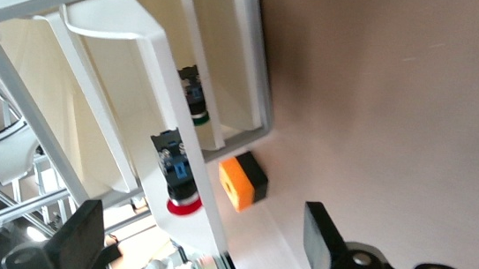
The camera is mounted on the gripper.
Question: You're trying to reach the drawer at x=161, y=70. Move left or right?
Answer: left

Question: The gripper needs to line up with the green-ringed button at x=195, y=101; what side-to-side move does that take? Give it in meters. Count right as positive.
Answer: -0.029

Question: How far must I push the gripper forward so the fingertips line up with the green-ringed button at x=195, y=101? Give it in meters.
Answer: 0.287

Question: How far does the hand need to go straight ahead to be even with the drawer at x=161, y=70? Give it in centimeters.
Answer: 7.5

